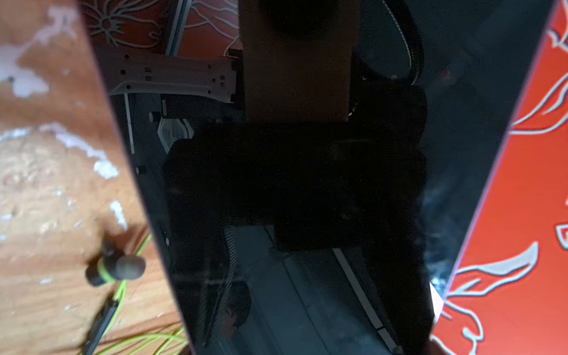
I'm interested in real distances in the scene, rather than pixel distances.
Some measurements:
The distance separating the spot at (69, 324) and the spot at (111, 213) is roughly 2.6 in.
In camera coordinates, the spot at (69, 324) has a depth of 6.0 in.
Along the optical axis, the spot at (567, 204) is offset behind the spot at (111, 213) by 11.2 in.
Between the spot at (567, 204) and the spot at (534, 293), the distance is 5.7 in.
From the spot at (136, 239) to the spot at (95, 146) it is 2.2 in.
Looking through the camera, the spot at (104, 318) is about 6.3 in away.
In camera coordinates, the spot at (136, 239) has a depth of 6.1 in.
Given the spot at (95, 146) and the spot at (534, 293), the farther one from the lens is the spot at (534, 293).
